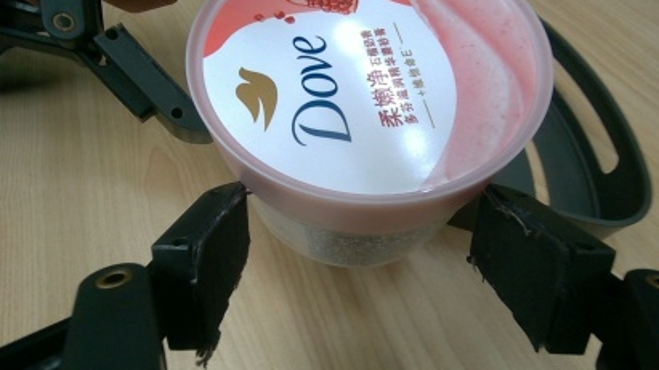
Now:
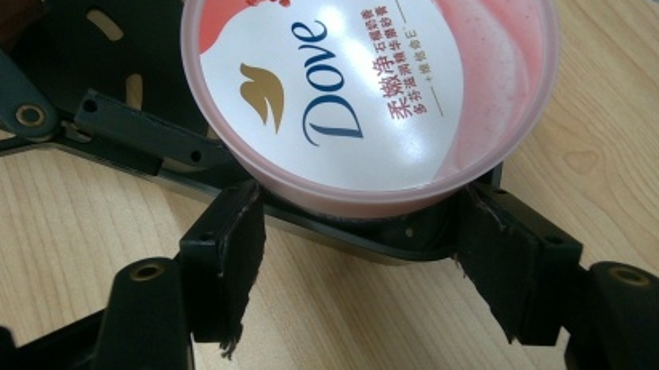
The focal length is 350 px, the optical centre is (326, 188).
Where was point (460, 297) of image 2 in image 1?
hidden
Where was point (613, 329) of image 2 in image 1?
on the gripper
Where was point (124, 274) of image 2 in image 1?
on the gripper
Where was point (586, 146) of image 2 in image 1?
out of view
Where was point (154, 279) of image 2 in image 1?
on the gripper
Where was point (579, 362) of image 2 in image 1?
on the gripper
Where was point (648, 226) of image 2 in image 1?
out of view
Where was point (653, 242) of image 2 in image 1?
out of view
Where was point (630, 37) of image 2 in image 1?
out of view
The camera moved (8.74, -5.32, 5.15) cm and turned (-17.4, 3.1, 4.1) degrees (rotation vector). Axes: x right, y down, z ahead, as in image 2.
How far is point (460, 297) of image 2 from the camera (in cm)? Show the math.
Same point in image 1: hidden, so can't triangulate
Estimated depth ≈ 14.3 cm
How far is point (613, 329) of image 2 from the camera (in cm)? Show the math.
Same point in image 1: it moves with the camera, so can't triangulate
Estimated depth ≈ 5.4 cm
